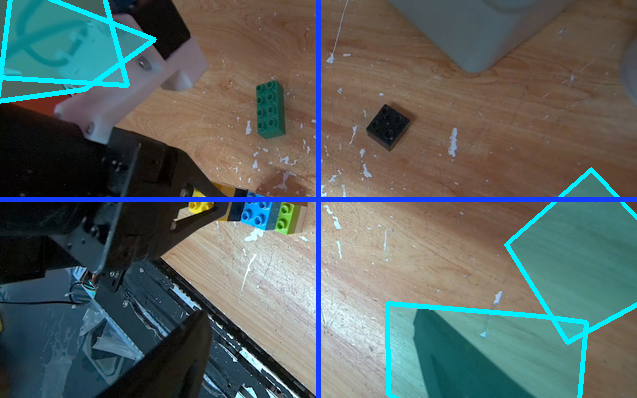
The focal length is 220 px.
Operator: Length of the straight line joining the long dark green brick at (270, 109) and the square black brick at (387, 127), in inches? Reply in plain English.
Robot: About 5.7 in.
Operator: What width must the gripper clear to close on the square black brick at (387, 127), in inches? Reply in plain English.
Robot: Approximately 1.4 in.
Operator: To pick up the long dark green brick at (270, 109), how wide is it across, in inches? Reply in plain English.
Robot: Probably around 1.4 in.
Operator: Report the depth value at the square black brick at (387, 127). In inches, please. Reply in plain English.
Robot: About 9.1 in.
